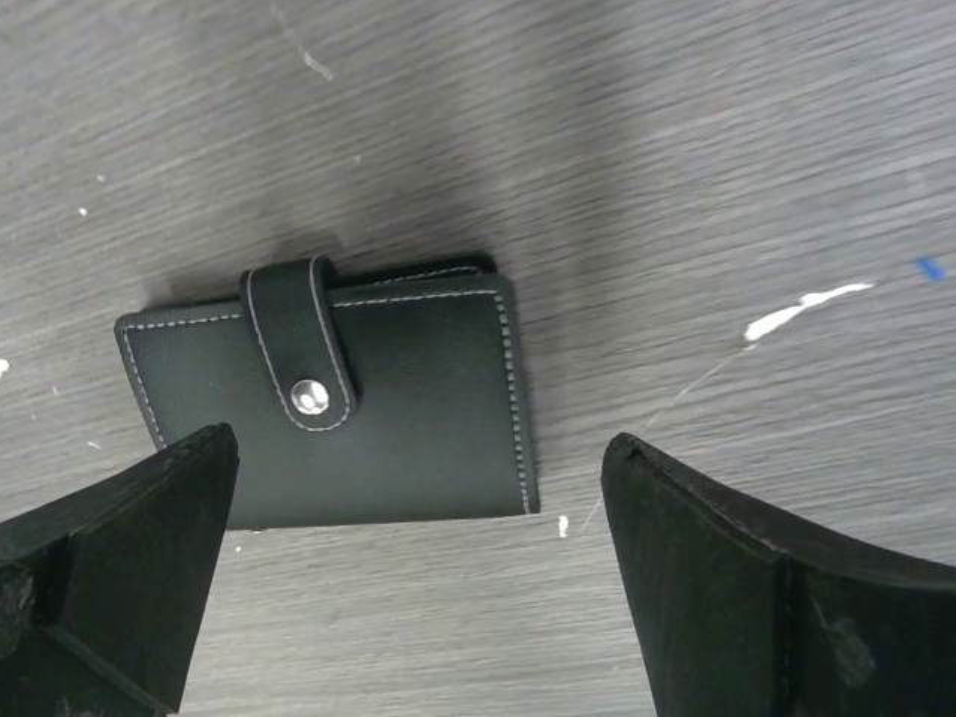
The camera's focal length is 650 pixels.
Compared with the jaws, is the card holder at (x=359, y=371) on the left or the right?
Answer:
Confirmed: left.
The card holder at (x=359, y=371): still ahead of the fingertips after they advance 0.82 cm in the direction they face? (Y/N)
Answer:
Y
